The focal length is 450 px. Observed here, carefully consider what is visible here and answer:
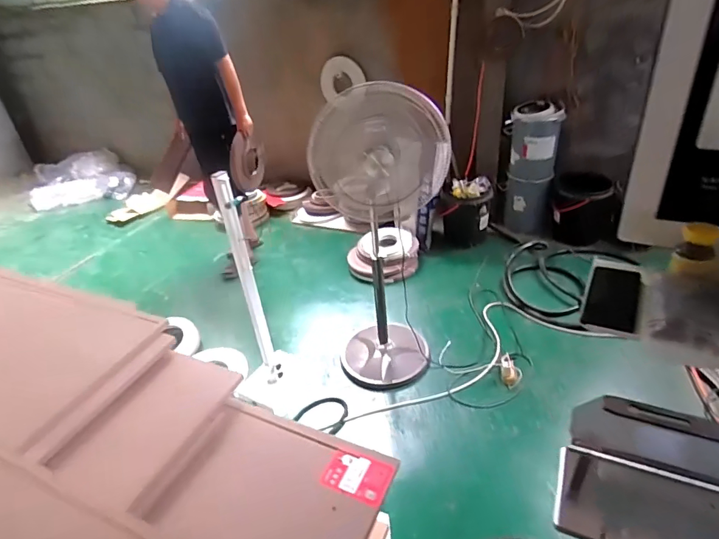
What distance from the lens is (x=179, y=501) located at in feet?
2.56

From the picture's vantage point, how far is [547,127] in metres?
2.62

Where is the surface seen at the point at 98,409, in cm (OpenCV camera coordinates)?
(-51.9, 27.9, 89.8)

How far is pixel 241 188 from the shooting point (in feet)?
9.14

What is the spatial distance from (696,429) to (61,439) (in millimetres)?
1088

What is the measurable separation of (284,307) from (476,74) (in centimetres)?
177.5

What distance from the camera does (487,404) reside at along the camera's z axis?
6.388 feet

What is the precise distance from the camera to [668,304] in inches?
28.17

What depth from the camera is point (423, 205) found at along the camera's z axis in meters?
2.88

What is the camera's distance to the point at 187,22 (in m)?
2.29

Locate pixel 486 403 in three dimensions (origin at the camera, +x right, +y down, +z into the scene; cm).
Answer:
(55.0, 57.9, 195.3)

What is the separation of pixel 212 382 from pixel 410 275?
6.553 ft

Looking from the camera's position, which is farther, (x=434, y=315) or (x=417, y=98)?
(x=434, y=315)

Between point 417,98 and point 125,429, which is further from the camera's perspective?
point 417,98

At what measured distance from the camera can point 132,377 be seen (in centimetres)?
96.2

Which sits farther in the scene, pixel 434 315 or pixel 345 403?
pixel 434 315

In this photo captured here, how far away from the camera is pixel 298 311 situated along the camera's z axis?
2609mm

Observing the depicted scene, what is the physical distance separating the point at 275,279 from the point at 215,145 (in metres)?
0.89

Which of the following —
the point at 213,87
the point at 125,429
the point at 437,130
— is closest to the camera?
the point at 125,429

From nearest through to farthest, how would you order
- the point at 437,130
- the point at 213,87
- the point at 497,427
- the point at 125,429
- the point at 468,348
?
1. the point at 125,429
2. the point at 437,130
3. the point at 497,427
4. the point at 468,348
5. the point at 213,87

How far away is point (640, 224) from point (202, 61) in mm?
2325

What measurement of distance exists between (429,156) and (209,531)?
7.622 ft

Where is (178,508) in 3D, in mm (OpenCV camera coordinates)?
(-309, 408, 771)
